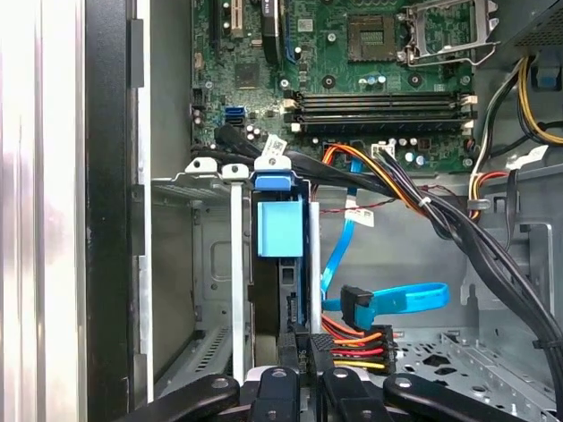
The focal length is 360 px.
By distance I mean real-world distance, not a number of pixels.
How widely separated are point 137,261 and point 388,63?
0.265 metres

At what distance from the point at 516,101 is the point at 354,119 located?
5.77 inches

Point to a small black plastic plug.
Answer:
(298, 346)

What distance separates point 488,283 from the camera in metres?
0.202

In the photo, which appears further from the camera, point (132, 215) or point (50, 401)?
point (50, 401)

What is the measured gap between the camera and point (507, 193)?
24.2 cm

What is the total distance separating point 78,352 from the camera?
32.9 centimetres

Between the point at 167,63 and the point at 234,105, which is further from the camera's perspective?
the point at 234,105

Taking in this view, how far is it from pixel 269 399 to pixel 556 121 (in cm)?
35.4

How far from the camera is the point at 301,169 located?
9.61 inches

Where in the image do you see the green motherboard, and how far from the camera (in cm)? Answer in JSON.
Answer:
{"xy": [372, 75], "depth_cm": 30.8}

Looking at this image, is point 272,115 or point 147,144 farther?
point 272,115

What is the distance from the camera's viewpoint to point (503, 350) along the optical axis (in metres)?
0.273

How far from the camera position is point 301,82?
309mm

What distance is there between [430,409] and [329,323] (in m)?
0.121

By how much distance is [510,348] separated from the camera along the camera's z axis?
265mm

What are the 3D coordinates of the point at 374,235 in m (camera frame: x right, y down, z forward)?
(0.085, 0.022, 0.324)

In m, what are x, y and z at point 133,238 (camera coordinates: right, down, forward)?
(-0.065, 0.012, 0.156)

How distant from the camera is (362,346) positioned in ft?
0.565
